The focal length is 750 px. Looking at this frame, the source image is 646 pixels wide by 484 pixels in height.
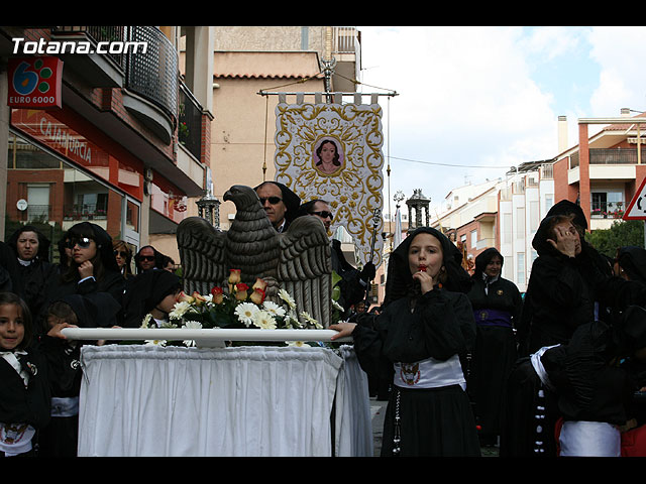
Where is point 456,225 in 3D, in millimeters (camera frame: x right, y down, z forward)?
(13602, -1694, 76750)

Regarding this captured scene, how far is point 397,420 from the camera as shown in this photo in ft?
11.2

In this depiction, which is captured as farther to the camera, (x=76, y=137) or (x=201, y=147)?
(x=201, y=147)

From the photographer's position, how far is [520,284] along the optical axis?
207 feet

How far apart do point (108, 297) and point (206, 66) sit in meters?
16.1

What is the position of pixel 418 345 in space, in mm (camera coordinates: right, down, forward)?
(415, 450, 3281)

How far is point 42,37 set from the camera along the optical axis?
31.1 feet

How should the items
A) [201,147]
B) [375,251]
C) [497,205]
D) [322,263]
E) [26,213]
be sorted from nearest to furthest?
[322,263] → [375,251] → [26,213] → [201,147] → [497,205]

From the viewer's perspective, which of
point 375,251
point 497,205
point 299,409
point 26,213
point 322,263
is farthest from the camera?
point 497,205

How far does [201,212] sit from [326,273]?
11.2 m

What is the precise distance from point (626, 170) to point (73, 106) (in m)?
42.0

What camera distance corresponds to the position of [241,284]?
359 cm

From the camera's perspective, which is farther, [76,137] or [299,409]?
[76,137]

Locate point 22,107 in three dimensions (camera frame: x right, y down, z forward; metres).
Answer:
(-3.64, -1.63, 9.14)

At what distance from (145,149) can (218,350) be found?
12387mm

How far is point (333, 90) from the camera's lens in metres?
33.3

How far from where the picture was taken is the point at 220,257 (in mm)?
4359

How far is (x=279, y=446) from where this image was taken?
123 inches

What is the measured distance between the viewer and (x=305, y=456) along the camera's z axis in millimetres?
3090

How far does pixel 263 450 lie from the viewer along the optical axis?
10.2ft

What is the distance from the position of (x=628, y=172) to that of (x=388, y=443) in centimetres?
4767

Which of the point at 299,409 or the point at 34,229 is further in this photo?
the point at 34,229

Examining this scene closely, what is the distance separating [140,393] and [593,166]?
48301 millimetres
